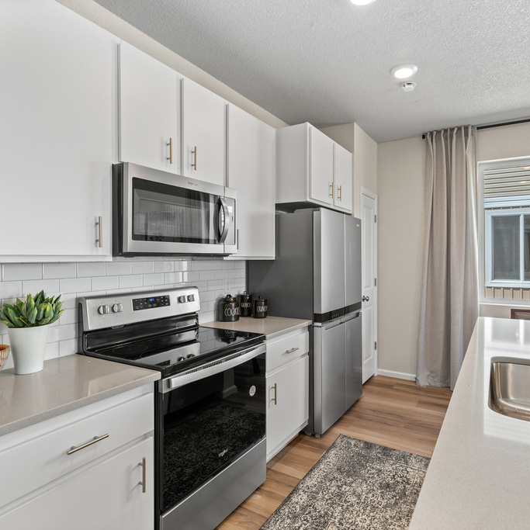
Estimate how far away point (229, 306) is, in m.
2.596
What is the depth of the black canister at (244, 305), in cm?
281.2
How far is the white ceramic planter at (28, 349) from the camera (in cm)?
143.7
